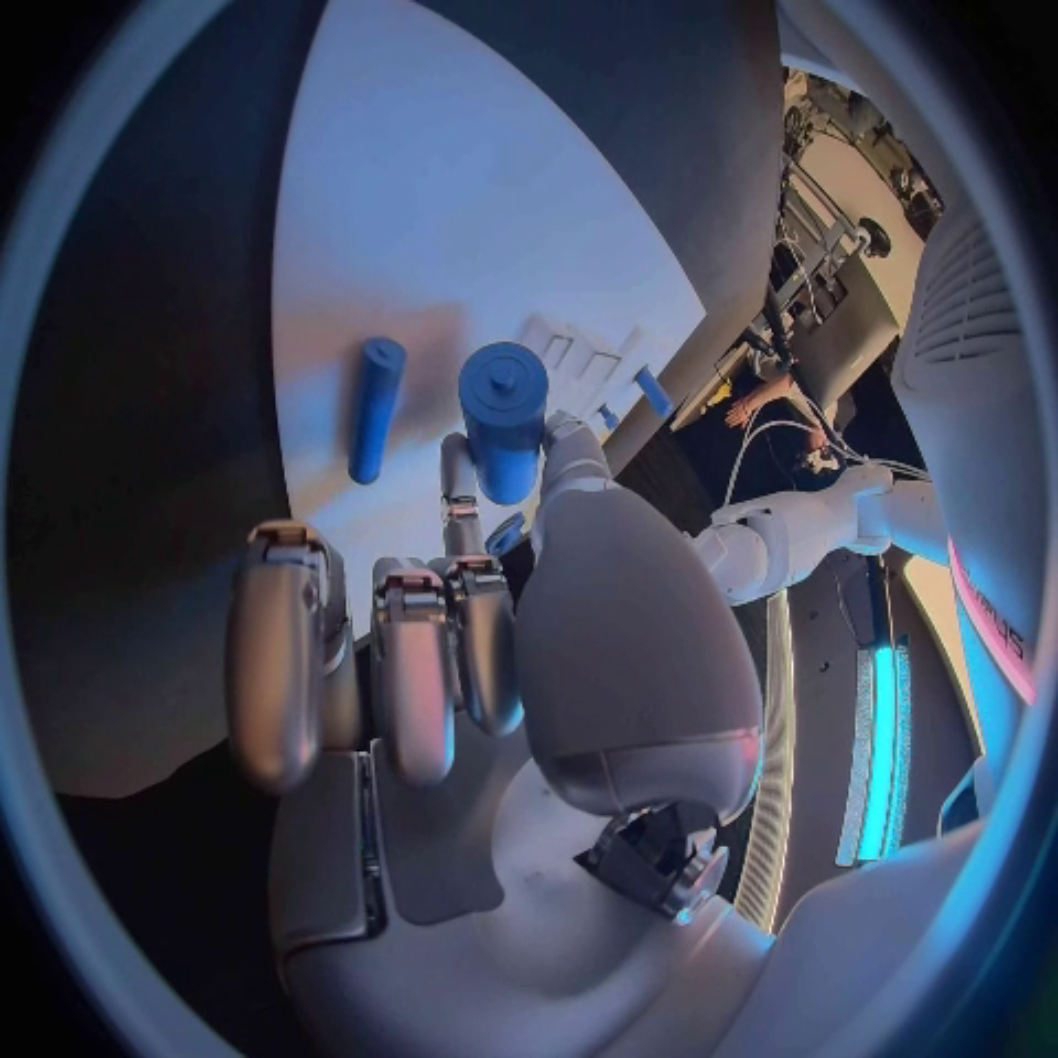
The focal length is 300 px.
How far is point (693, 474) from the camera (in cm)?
222.9
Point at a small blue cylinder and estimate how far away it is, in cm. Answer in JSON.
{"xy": [384, 358], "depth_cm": 8.0}
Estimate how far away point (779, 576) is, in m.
0.303
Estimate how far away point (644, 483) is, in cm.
193.9
